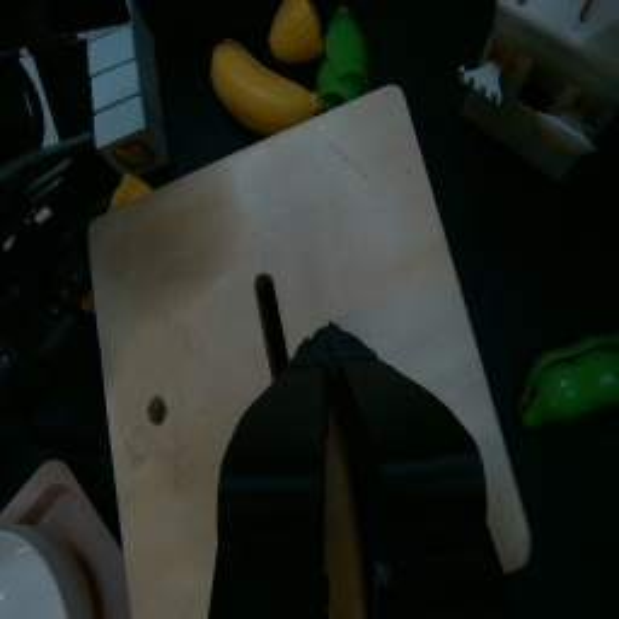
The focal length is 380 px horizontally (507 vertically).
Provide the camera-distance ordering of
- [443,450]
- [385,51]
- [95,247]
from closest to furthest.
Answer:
[443,450] < [95,247] < [385,51]

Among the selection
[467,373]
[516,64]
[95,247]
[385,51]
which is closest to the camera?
[467,373]

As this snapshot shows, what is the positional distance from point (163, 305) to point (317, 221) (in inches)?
2.86

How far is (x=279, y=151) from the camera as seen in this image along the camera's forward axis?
16.9cm

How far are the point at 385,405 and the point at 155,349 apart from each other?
111 millimetres

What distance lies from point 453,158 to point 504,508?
19.4cm

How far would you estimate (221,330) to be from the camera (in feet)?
0.526

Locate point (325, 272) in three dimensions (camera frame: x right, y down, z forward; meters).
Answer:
(0.006, -0.011, 0.159)

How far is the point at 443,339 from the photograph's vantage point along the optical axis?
0.495 feet

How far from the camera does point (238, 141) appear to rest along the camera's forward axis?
30.0 cm

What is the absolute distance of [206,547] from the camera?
0.147 m

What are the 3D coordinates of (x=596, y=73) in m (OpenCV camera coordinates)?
(0.133, -0.082, 0.176)

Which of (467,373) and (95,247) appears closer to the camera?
(467,373)

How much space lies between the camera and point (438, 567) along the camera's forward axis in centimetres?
6.7

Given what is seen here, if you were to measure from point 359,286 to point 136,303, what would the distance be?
97 mm

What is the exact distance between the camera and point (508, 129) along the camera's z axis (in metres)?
0.254

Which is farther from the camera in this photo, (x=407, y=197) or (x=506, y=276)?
(x=506, y=276)

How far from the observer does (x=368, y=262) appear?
0.519 feet

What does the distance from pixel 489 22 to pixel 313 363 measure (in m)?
0.279

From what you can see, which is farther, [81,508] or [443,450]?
[81,508]

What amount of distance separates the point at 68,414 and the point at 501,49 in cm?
33.8

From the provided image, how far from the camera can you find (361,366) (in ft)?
0.367

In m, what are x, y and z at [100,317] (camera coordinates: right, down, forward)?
(-0.094, 0.004, 0.168)
